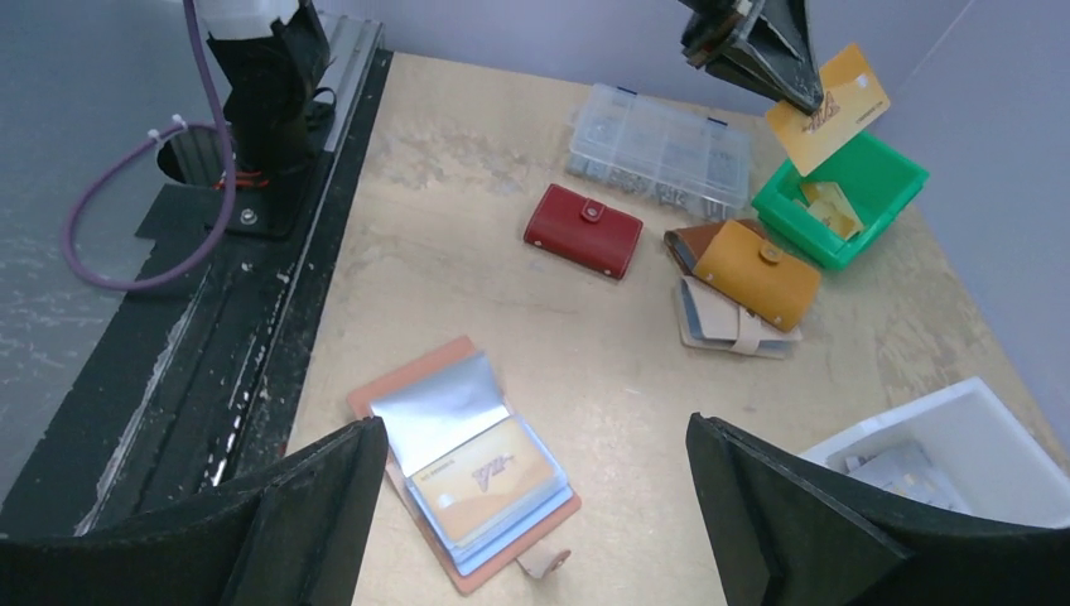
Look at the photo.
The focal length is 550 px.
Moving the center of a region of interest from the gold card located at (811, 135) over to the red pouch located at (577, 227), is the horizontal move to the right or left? Left.
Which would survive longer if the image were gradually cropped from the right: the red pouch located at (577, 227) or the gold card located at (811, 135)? The red pouch.
